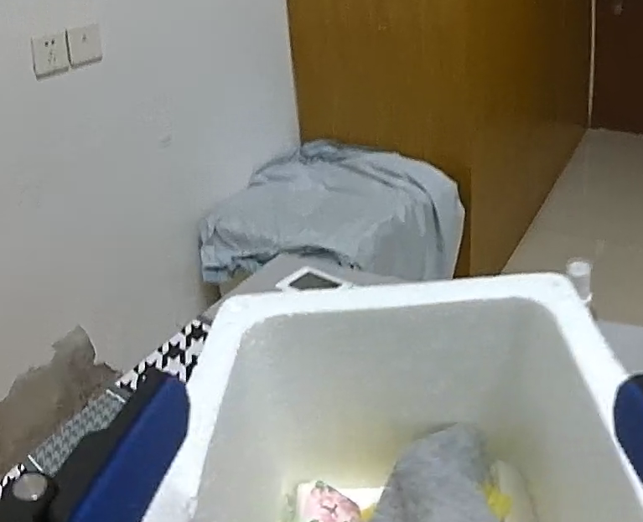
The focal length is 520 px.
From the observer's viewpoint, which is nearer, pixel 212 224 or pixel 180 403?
pixel 180 403

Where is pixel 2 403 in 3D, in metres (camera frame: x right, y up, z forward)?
(-0.745, -0.332, 0.989)

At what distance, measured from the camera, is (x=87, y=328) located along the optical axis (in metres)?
1.167

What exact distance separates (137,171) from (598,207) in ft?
6.949

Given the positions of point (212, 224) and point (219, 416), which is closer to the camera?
point (219, 416)

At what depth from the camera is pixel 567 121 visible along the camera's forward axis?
8.527 feet

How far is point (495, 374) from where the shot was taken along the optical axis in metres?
0.250

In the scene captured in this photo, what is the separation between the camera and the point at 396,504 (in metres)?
0.243

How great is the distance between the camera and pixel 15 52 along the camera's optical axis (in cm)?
86.0

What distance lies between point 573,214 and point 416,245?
1.348m

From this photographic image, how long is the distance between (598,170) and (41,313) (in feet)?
9.301

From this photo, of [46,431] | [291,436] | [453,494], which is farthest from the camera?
[46,431]

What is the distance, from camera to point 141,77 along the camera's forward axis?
3.726ft

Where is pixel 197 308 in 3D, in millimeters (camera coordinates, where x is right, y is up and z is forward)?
(-363, -140, 1467)

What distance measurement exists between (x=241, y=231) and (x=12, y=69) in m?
0.686

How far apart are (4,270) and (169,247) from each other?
475mm

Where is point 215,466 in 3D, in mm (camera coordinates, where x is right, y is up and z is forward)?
(-41, -77, 180)

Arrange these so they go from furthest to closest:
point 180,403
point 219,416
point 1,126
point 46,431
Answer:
point 46,431
point 1,126
point 219,416
point 180,403

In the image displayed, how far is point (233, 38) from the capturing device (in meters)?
1.335

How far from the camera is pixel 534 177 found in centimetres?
211.6

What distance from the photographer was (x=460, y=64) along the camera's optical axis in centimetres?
124.7

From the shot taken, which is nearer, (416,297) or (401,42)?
(416,297)

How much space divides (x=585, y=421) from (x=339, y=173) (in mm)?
1339
